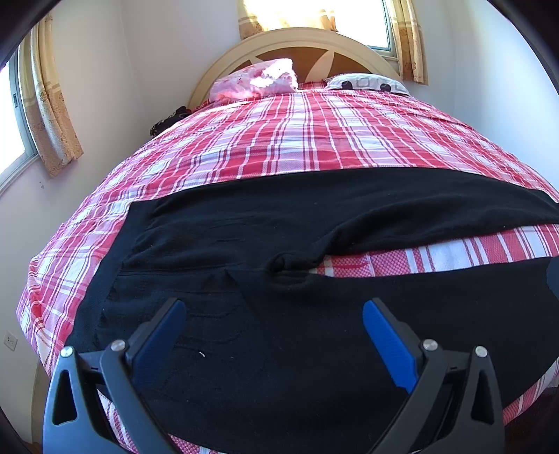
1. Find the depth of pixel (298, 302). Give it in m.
Approximately 0.152 m.
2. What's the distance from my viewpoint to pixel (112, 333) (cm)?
Its depth is about 14.5 cm.
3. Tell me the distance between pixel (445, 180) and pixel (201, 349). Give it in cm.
Looks like 34.3 cm.
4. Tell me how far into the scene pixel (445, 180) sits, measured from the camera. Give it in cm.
The camera is 21.5 cm from pixel (445, 180).
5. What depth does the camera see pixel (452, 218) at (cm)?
16.1 cm.
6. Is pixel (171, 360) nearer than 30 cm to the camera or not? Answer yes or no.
Yes
